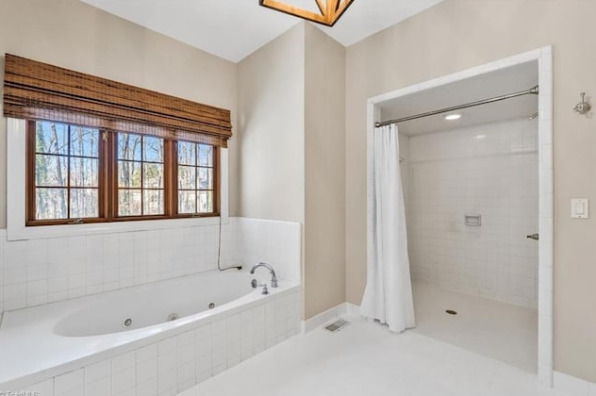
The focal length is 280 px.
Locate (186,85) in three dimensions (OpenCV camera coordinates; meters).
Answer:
(-1.13, -1.14, 2.81)

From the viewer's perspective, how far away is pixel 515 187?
3201mm

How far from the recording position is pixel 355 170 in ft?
9.25

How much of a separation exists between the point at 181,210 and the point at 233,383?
1678 mm

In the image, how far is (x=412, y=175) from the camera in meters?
4.12

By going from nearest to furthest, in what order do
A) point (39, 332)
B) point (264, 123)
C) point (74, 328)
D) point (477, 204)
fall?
1. point (39, 332)
2. point (74, 328)
3. point (264, 123)
4. point (477, 204)

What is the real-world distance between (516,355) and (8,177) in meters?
3.88

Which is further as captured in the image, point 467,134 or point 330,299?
point 467,134

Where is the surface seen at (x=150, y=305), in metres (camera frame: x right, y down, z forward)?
(-1.29, 0.94, 2.41)

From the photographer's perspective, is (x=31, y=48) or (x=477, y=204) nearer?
(x=31, y=48)

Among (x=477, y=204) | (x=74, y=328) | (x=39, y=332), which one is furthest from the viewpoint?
(x=477, y=204)

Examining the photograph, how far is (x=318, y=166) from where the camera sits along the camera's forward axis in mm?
2584

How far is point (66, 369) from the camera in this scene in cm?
132

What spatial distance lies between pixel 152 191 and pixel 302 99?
166 cm

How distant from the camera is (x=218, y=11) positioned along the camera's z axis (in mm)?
2355

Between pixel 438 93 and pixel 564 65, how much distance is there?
32.6 inches

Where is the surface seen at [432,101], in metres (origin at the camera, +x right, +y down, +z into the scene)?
(1.27, -0.91, 2.60)

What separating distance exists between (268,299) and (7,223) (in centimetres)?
190

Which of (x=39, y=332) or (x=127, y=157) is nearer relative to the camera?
(x=39, y=332)

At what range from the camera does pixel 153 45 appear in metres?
2.59

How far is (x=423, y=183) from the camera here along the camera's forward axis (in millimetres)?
3973

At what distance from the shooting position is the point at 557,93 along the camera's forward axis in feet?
5.64

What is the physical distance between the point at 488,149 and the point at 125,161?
4001 mm
